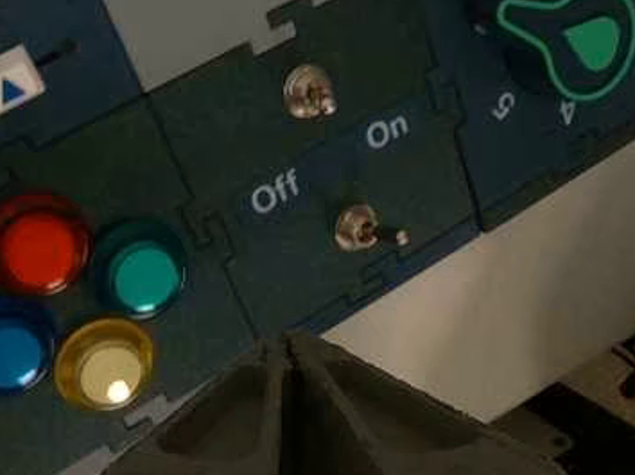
<question>If the robot grabbed at the view's centre and missed the yellow button near x=108, y=364, which way should the next attempt move, left or right?</question>
<answer>left</answer>
<question>In standard image pixel coordinates, would the check x(the yellow button near x=108, y=364) > x(the twin toggle) pass?</question>
<answer>no</answer>
